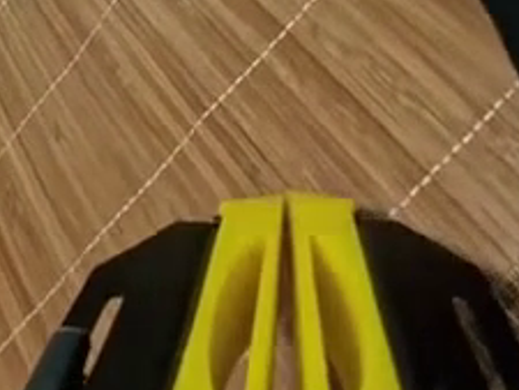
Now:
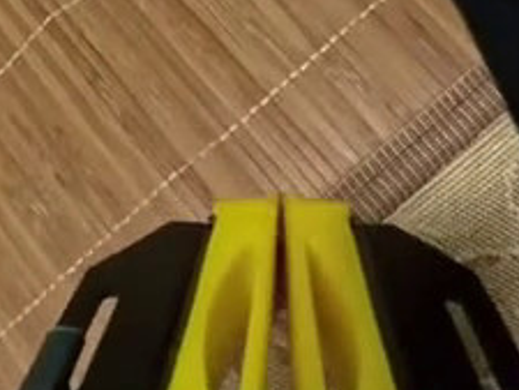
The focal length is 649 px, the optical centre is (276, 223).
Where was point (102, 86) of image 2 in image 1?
[258, 176]
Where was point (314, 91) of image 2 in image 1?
[479, 165]
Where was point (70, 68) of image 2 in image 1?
[226, 158]
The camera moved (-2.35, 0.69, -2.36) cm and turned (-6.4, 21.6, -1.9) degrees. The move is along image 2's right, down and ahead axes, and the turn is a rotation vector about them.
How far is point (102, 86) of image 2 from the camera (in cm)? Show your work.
In image 1: (258, 176)
Lens distortion: too large to triangulate
Estimated depth ≈ 22.1 cm
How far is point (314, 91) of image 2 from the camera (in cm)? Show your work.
In image 1: (479, 165)
Lens distortion: too large to triangulate
Estimated depth ≈ 21.2 cm
